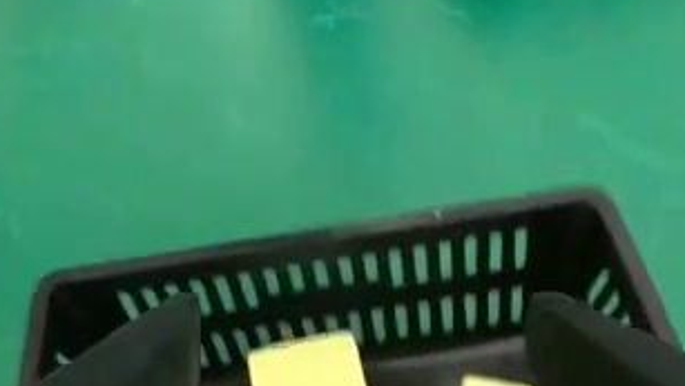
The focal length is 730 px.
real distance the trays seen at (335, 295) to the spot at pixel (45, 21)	24.1 cm
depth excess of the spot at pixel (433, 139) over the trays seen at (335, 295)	7.5 cm
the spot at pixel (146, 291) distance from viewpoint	19.4 cm
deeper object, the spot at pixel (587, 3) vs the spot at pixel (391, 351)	the spot at pixel (587, 3)
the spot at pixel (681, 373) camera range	8.0 cm
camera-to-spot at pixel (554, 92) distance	28.3 cm
